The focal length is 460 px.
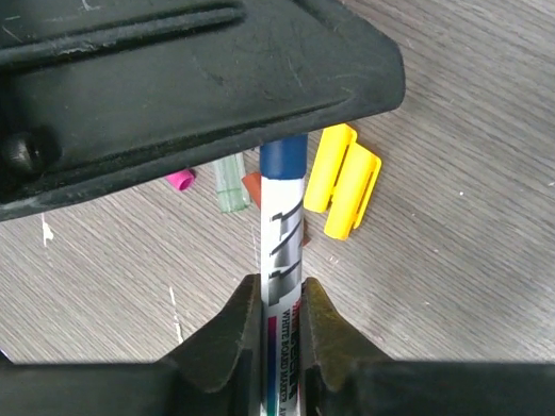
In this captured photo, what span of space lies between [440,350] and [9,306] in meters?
0.274

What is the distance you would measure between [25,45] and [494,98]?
0.165 metres

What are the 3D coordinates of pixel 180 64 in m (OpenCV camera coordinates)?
(-0.017, -0.026, 0.085)

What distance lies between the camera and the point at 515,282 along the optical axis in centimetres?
18.0

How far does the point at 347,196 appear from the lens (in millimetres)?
197

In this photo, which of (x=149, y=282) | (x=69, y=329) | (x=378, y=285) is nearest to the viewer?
(x=378, y=285)

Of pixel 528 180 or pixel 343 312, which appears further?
pixel 343 312

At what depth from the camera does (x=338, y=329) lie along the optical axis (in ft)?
0.310

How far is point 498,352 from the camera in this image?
0.185 m

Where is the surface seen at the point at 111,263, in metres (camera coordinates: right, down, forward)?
(-0.096, 0.032, 0.267)

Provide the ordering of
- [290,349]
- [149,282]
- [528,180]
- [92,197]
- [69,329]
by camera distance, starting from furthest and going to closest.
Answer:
[69,329], [149,282], [528,180], [290,349], [92,197]

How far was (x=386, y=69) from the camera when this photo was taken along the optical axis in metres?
0.094

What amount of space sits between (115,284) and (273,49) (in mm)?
215

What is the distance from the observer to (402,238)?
19.8 centimetres

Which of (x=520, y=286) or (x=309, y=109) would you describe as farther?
(x=520, y=286)

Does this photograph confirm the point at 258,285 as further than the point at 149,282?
No

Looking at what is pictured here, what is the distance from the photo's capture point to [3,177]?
7.4cm

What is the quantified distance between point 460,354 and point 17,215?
0.584 feet

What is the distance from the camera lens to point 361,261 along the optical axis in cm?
20.6

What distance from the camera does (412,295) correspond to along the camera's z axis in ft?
0.648

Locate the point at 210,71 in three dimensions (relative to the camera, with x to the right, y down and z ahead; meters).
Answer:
(-0.012, -0.025, 0.086)

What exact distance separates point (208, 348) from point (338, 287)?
0.133 m

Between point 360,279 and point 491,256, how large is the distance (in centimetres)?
5.6
